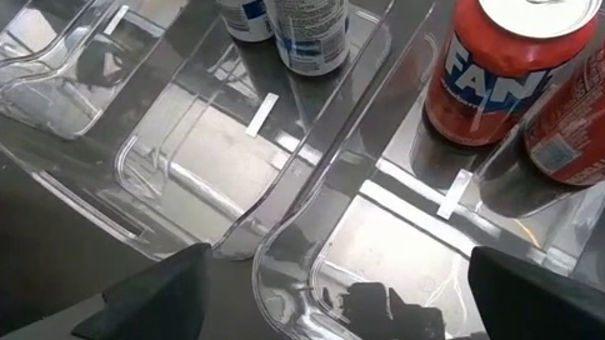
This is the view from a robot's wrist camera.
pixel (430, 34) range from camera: 33.2cm.
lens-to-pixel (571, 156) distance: 24.0cm.
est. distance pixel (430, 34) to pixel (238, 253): 23.2cm.
